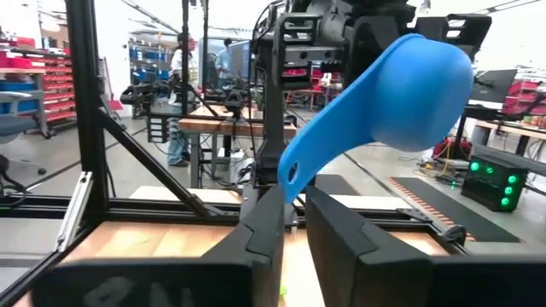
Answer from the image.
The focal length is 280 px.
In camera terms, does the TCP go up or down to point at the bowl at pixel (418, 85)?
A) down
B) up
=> B
